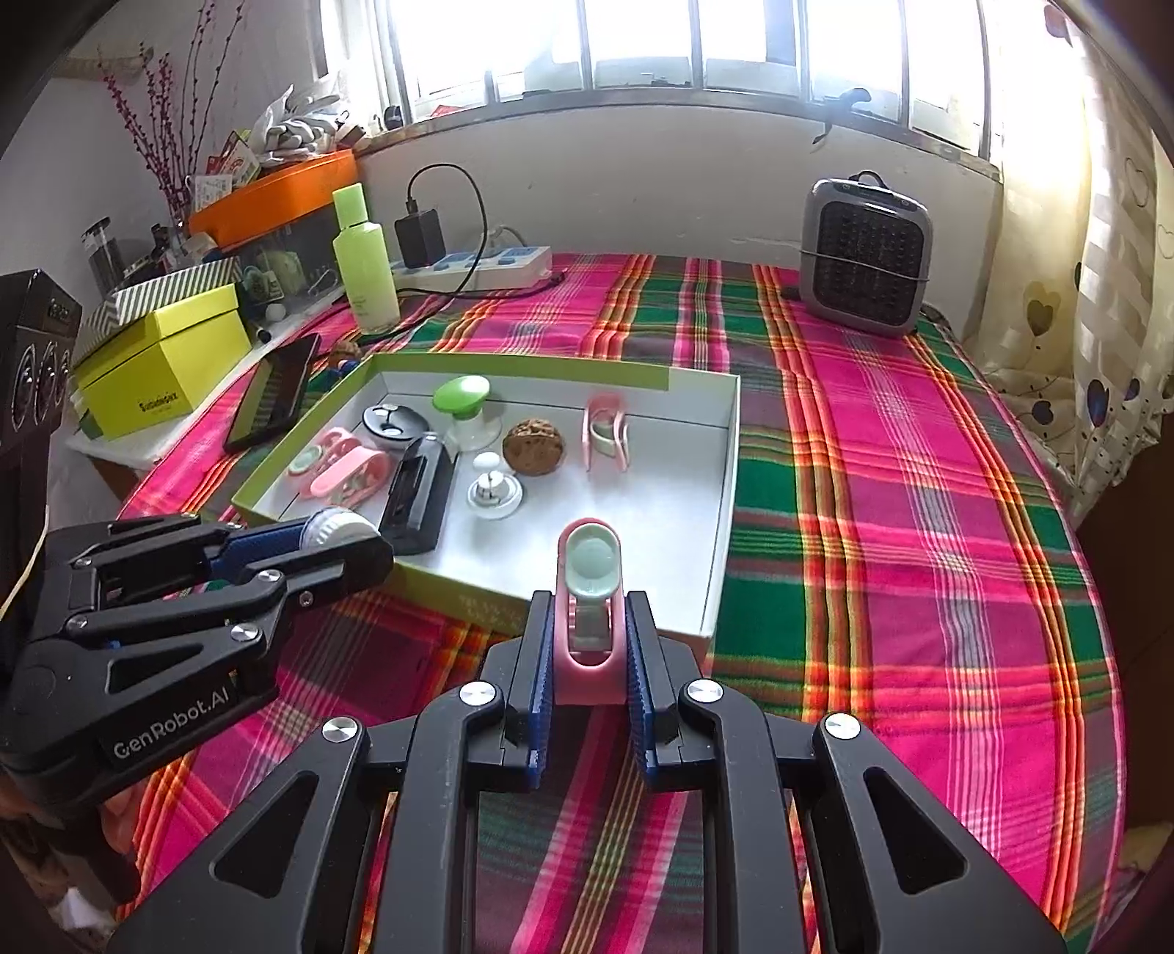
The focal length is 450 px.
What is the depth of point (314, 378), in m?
0.35
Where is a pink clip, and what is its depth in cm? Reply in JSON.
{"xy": [585, 677], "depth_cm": 10.2}
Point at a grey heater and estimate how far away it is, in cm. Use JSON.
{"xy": [866, 236], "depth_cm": 27.0}
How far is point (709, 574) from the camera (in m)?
0.18
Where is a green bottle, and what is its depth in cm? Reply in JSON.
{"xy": [360, 246], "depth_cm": 33.6}
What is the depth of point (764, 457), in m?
0.23
